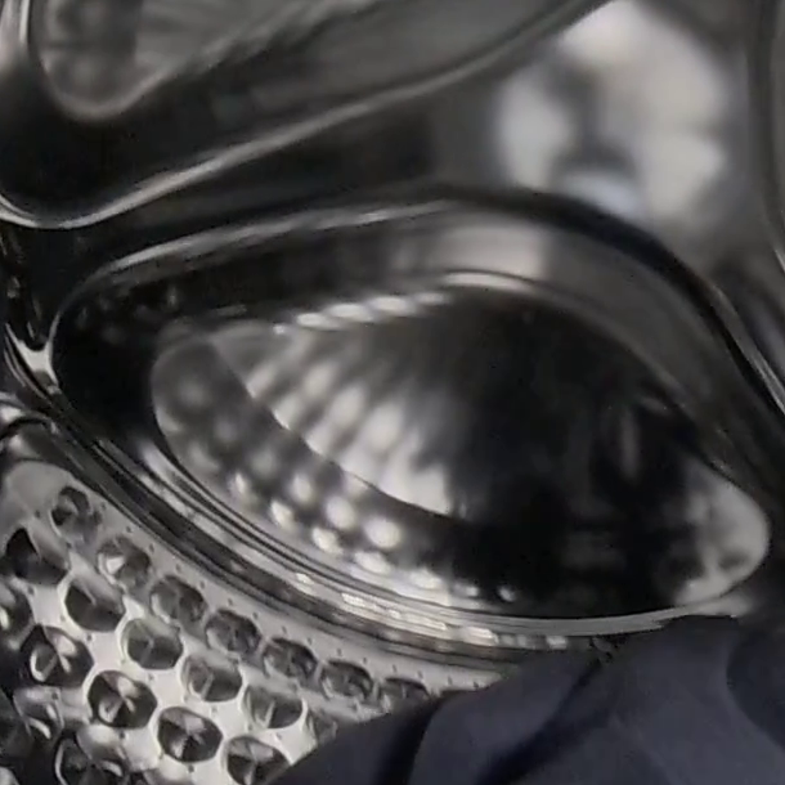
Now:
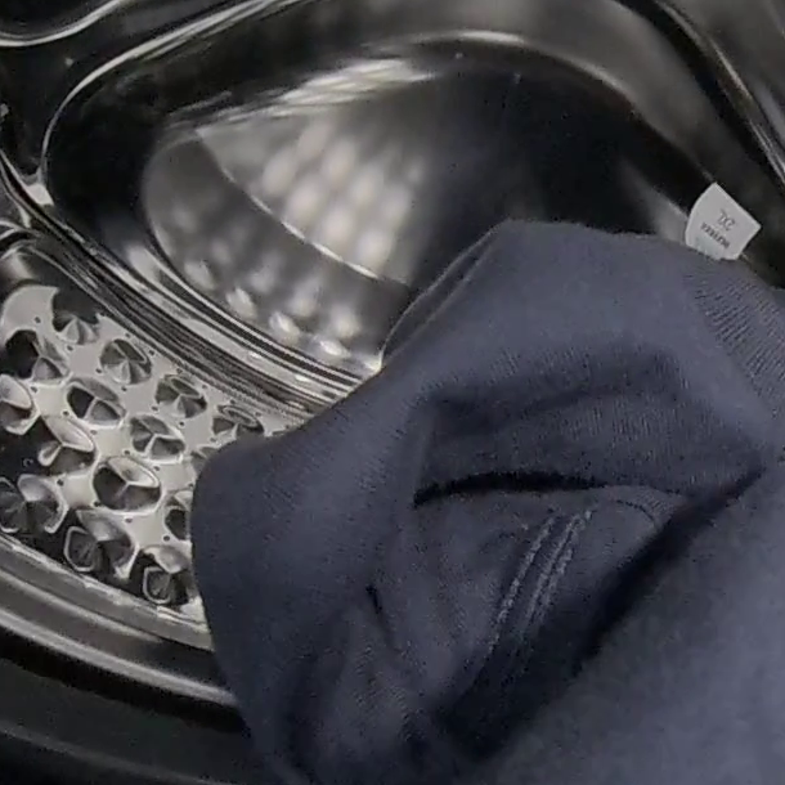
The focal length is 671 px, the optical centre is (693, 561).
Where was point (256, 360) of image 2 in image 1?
[256, 557]
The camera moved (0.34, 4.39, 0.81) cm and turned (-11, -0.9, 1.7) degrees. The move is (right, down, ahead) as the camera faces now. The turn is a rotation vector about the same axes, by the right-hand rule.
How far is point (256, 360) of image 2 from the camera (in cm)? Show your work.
Match in image 1: (256, 557)
Lens distortion: too large to triangulate
Depth ≈ 27.5 cm
